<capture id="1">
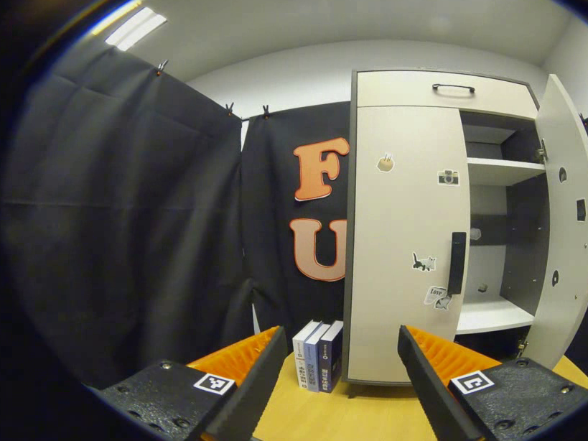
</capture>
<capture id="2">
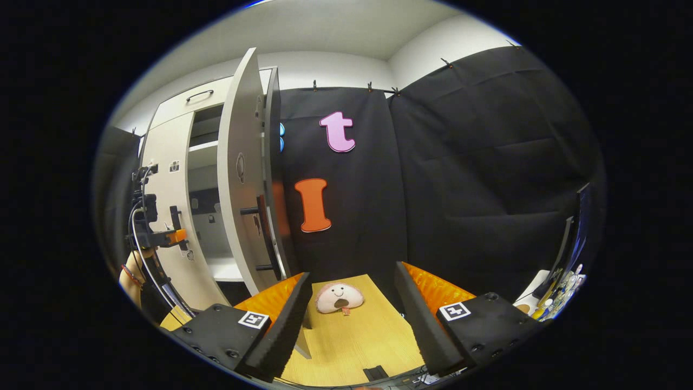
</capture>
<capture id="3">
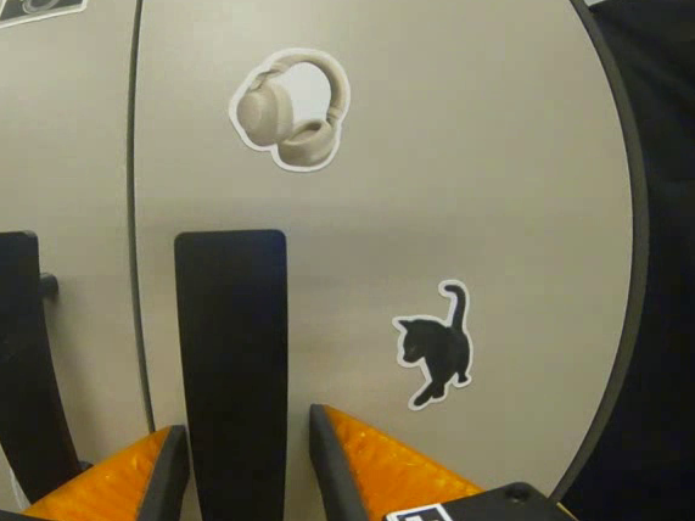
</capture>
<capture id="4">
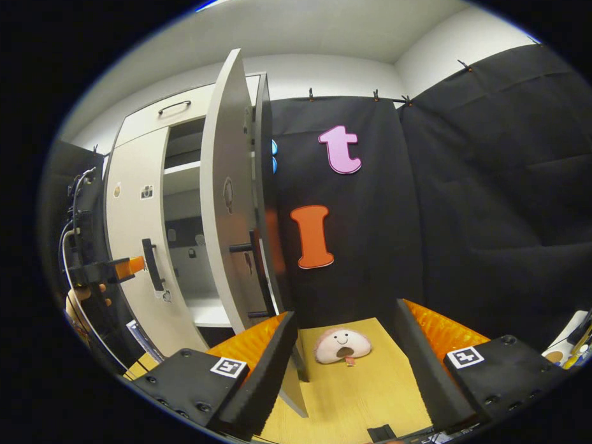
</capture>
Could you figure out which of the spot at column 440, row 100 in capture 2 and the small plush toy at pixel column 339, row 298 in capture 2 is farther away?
spot at column 440, row 100 in capture 2
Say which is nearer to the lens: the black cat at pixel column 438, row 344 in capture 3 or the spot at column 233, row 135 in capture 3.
spot at column 233, row 135 in capture 3
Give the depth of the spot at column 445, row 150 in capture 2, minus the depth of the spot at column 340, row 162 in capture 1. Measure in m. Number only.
-0.445
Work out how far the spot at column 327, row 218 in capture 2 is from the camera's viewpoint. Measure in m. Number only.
0.523
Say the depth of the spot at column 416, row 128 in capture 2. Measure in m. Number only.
0.595
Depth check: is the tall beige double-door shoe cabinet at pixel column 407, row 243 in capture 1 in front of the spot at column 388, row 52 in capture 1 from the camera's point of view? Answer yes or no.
Yes
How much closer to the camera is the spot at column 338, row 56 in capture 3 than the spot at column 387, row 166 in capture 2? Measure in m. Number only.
0.460
